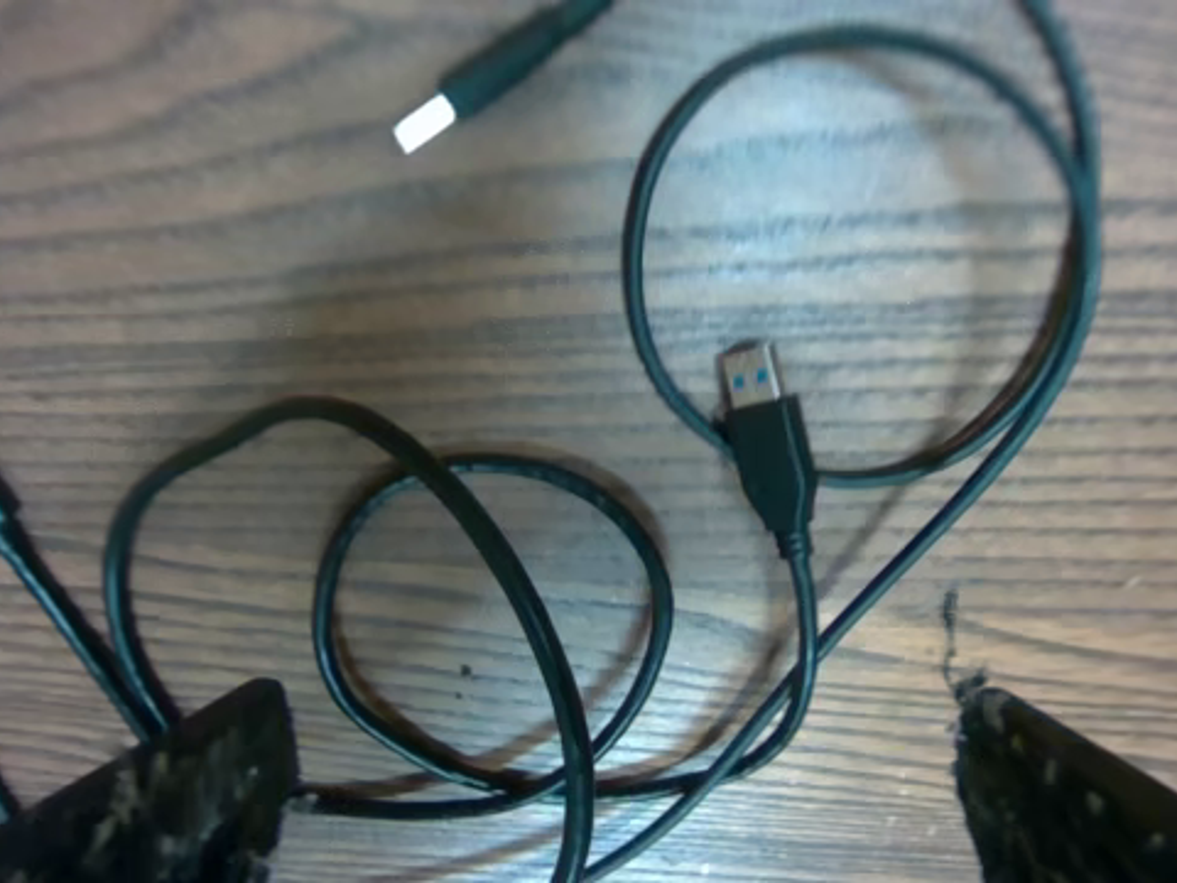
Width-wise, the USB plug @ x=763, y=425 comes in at 16 mm.
